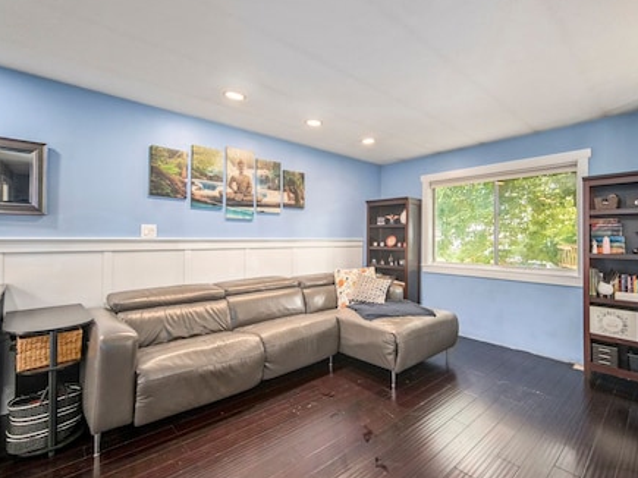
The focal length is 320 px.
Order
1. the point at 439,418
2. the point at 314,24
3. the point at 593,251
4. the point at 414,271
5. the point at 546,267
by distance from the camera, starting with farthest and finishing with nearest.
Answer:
the point at 414,271 > the point at 546,267 > the point at 593,251 > the point at 439,418 > the point at 314,24

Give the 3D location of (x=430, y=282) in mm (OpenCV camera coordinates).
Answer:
(1621, 613, 4355)

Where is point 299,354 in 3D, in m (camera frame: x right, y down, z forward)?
(-0.14, 1.04, 2.91)

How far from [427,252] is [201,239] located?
2924 millimetres

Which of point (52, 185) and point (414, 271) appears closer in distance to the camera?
point (52, 185)

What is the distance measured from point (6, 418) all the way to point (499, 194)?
16.0 feet

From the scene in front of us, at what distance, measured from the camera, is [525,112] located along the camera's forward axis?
281 cm

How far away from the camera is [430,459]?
5.84 ft

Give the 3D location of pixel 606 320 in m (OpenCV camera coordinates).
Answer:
(2.58, 0.73, 2.53)

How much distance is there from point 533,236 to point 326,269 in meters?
2.64

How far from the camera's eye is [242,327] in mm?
3105

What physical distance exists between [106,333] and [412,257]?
3477 millimetres

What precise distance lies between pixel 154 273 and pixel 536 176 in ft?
13.6

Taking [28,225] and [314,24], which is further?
[28,225]

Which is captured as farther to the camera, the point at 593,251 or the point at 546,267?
the point at 546,267

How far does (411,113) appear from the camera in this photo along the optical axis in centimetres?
302

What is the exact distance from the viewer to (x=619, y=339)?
8.04ft

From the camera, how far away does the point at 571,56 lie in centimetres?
193

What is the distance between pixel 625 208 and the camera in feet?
7.93

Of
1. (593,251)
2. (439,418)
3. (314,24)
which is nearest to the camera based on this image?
(314,24)

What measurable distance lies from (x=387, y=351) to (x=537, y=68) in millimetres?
2451

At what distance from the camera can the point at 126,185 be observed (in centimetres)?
309

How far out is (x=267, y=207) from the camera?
12.9ft
